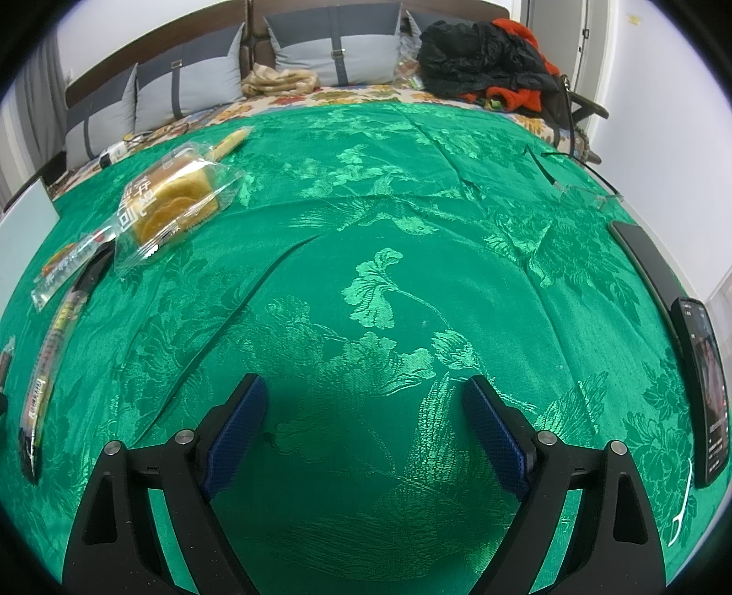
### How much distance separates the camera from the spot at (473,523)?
About 8.2 centimetres

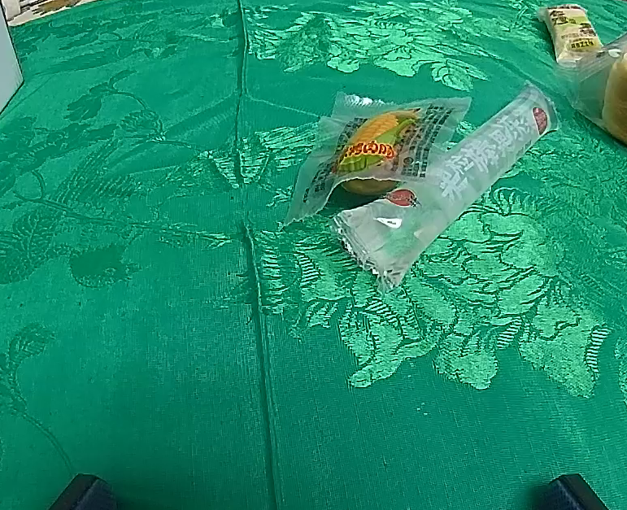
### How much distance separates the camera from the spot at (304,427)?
About 11.9 centimetres

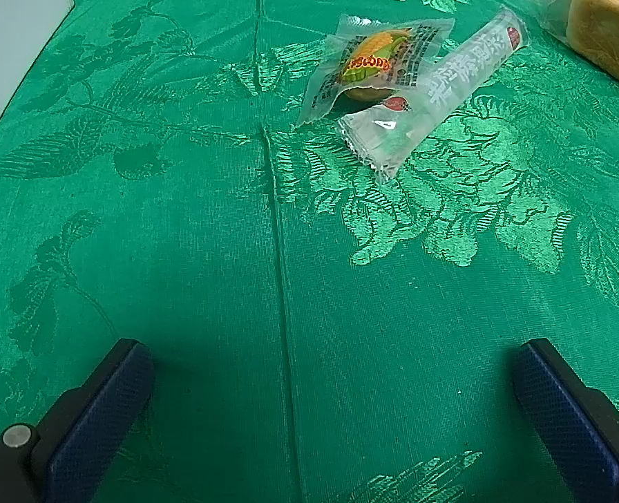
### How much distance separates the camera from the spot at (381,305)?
About 12.4 centimetres

